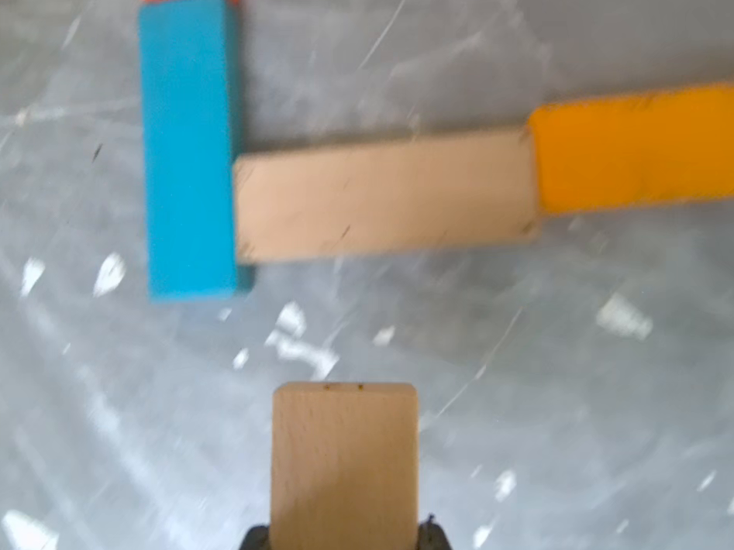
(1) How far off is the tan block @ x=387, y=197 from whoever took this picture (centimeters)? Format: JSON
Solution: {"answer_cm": 15.5}
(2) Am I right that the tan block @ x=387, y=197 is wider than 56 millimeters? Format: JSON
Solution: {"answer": false}
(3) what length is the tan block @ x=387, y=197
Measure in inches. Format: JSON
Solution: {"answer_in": 3.5}
